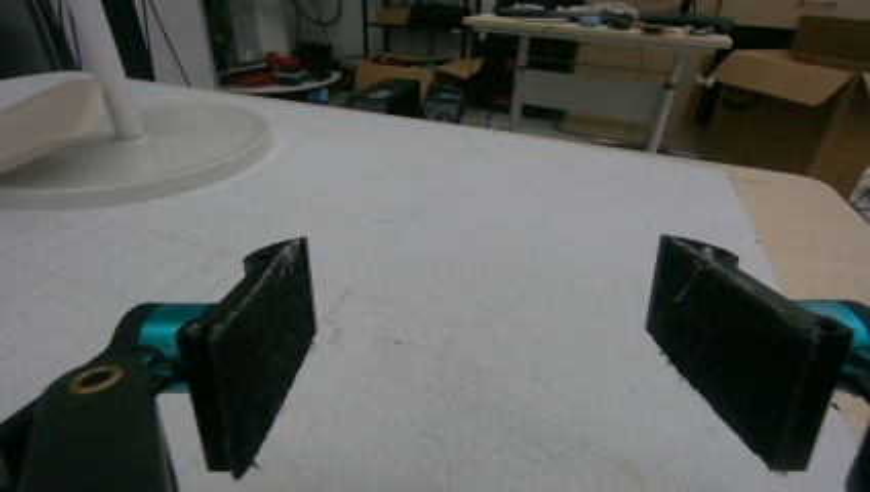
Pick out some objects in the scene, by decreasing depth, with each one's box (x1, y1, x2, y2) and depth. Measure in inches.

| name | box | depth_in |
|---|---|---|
| brown cardboard box | [355, 55, 482, 100] | 96.5 |
| white workbench | [464, 14, 730, 152] | 75.7 |
| black plastic box | [347, 78, 421, 117] | 68.6 |
| brown cardboard box | [702, 16, 870, 197] | 64.8 |
| white round base stand | [0, 102, 271, 209] | 13.1 |
| white workbench | [0, 84, 856, 492] | 8.3 |

